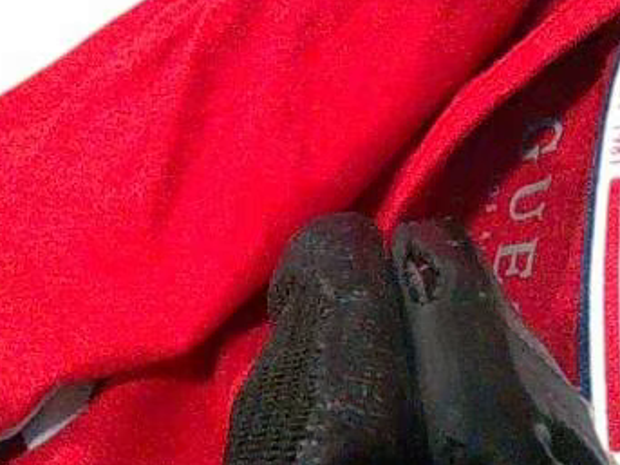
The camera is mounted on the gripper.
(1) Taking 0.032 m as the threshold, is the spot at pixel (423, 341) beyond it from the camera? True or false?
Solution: True
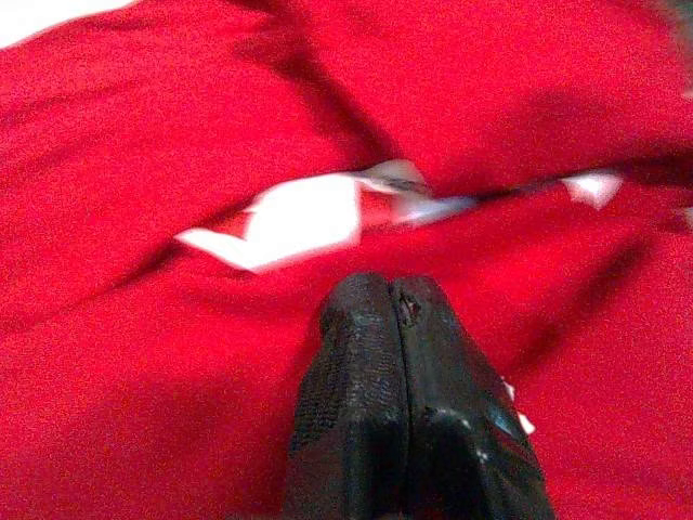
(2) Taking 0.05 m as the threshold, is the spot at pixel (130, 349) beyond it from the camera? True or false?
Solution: True
